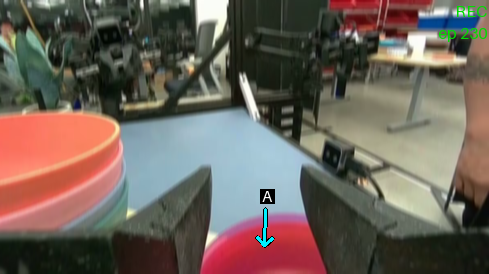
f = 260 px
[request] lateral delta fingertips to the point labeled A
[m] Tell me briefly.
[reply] Roughly 0.012 metres to the right.
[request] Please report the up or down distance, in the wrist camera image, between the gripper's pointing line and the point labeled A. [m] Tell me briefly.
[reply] 0.079 metres down.
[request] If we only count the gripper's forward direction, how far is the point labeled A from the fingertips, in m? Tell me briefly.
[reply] About 0.046 metres.
